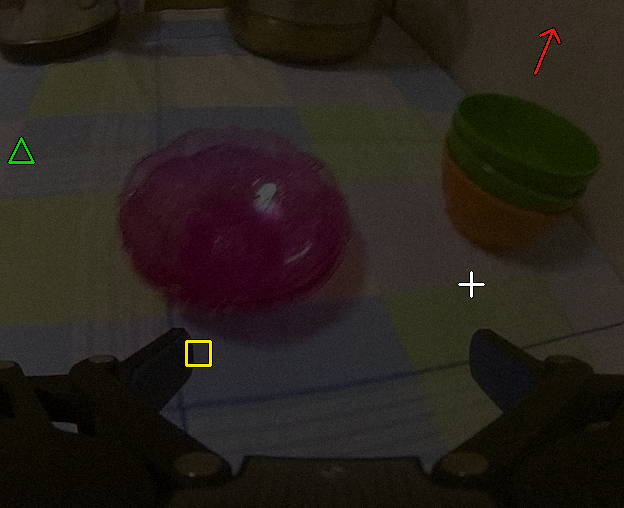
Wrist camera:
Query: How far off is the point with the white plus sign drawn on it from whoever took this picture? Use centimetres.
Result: 40.0
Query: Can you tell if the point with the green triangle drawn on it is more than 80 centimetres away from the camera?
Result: Nope.
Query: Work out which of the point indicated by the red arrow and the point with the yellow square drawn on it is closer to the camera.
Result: point with the yellow square drawn on it
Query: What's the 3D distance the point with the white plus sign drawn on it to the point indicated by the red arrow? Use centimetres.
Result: 35.7
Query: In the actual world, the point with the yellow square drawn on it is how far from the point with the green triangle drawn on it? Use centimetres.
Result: 32.0
